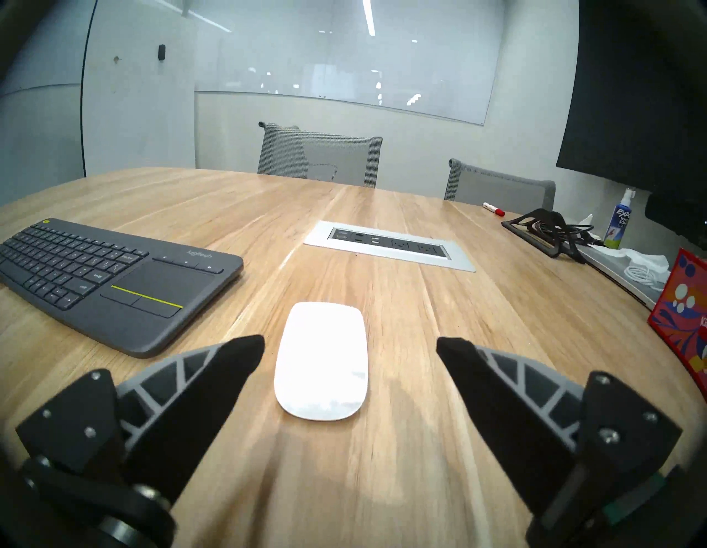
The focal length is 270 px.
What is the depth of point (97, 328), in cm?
15.7
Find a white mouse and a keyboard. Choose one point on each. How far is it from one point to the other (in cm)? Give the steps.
White mouse: pixel (322, 354), depth ≈ 18.1 cm
Keyboard: pixel (126, 290), depth ≈ 19.7 cm
Offset across the image ≈ 17.0 cm
Depth offset = 19.7 - 18.1 = 1.6 cm
Straight-line distance = sqrt(offset across the image^2 + depth offset^2) = sqrt(17.0^2 + 1.6^2) = 17.1 cm
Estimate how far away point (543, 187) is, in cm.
96.6
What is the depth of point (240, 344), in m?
0.10
